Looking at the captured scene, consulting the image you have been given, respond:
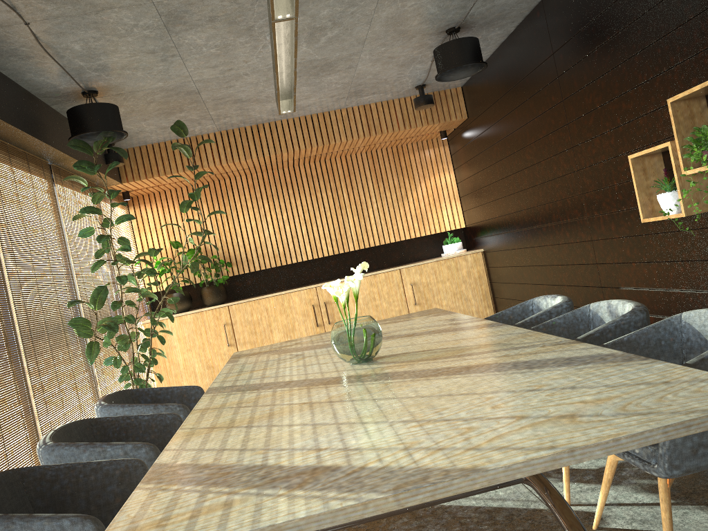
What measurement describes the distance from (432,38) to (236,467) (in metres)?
5.21

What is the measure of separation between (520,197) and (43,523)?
6068 millimetres

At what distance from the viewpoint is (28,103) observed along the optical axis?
5.20 meters

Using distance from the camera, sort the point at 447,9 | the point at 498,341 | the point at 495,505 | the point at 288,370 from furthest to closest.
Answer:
the point at 447,9 → the point at 288,370 → the point at 495,505 → the point at 498,341

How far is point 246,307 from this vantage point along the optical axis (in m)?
8.49

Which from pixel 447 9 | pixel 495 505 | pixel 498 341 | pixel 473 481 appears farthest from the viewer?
pixel 447 9

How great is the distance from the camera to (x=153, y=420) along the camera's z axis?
3.59 meters

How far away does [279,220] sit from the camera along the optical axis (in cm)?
916

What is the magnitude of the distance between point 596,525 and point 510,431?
5.18 ft

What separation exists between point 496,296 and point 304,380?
19.5ft

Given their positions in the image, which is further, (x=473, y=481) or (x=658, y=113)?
(x=658, y=113)

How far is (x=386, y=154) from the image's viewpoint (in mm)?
9335

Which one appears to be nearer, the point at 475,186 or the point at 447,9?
the point at 447,9

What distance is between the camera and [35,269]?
526 centimetres

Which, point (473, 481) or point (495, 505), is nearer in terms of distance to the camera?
point (473, 481)

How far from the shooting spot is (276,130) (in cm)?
826

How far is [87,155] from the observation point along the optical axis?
6616 millimetres

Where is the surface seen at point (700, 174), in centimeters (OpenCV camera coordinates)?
(222, -58, 393)

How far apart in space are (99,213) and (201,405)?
3343 mm

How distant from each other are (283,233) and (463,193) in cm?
276

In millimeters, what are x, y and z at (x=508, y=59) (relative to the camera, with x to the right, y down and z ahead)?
(1674, -2228, 6642)

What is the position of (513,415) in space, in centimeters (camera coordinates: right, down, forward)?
(49, 46, 187)

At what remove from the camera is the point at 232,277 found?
9.27 m
